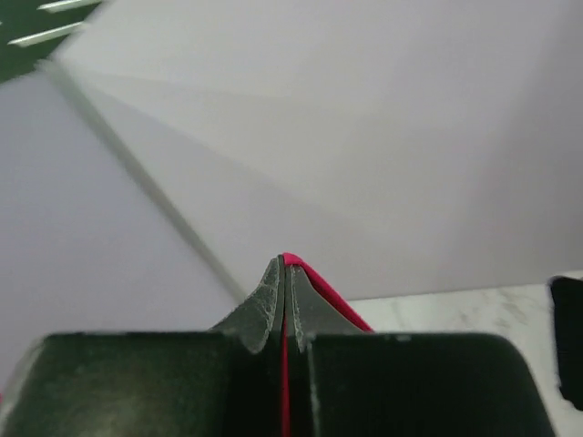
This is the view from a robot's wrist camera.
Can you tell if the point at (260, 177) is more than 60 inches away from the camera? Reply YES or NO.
NO
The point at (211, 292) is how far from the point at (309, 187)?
approx. 20.7 inches
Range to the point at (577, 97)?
approx. 21.4 inches
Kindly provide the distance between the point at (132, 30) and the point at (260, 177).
approx. 15.9 inches
